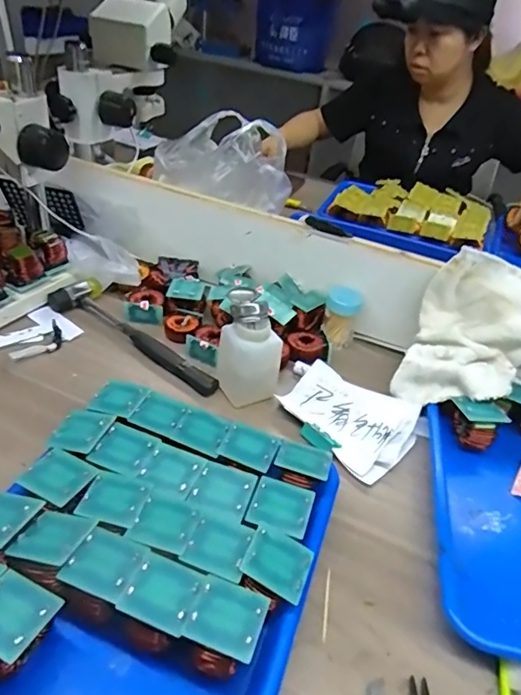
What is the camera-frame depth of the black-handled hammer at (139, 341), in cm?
63.6
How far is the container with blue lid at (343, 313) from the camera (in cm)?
67.4
